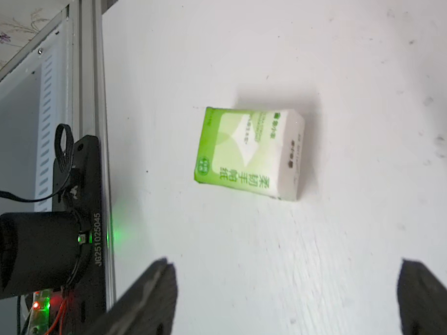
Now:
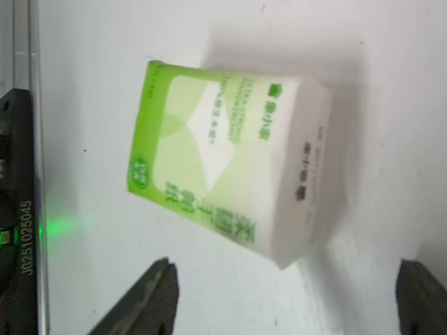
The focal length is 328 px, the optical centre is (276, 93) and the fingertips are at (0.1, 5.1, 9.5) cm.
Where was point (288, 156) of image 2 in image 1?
[284, 145]
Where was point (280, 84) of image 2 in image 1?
[279, 113]
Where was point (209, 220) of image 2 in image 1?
[245, 182]
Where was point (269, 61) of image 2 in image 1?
[271, 105]
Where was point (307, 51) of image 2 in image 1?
[292, 99]
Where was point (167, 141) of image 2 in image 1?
[220, 146]
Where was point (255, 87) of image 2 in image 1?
[267, 115]
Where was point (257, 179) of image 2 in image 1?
[269, 157]
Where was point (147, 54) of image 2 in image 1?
[195, 105]
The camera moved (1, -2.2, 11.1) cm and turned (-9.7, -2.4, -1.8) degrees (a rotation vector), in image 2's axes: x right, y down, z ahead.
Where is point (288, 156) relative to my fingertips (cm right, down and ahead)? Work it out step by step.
Match in image 1: (284, 145)
Lens distortion: small
Without the rotation = (284, 145) rotated by (9.7, 2.4, 1.8) degrees = (297, 90)
Disparity in y = 90 - 156 = -66 px
Pixels from centre = 90 - 93 = -3 px
Depth = (focal length * move down - pixels from centre * move ahead) / disparity = (328 * (-2.2) - (-3) * 11.1) / (-66) = (-721.6 - (-33.3)) / (-66) = -688.3 / (-66) = 10.4 cm
Right of the camera = (x - centre x) * depth / focal length = (288 - 276) * 10.4 / 328 = 0.4 cm
Down from the camera = (y - centre y) * depth / focal length = (156 - 93) * 10.4 / 328 = 2.0 cm
Offset = (right, down, depth) - fingertips = (0.4, 2.0, 10.4) - (0.1, 5.1, 9.5) = (0.3, -3.1, 0.9) cm
Between the fingers? no
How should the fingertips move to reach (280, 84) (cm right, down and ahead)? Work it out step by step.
Match in image 1: (279, 113)
Lens distortion: small, but non-square pixels can throw off triangulation
Depth: about 10.2 cm
Right of the camera = (x - centre x) * depth / focal length = (280 - 276) * 10.2 / 328 = 0.1 cm
Down from the camera = (y - centre y) * depth / focal length = (84 - 93) * 10.2 / 328 = -0.3 cm
Offset = (right, down, depth) - fingertips = (0.1, -0.3, 10.2) - (0.1, 5.1, 9.5) = (0.0, -5.4, 0.7) cm
Between the fingers? no
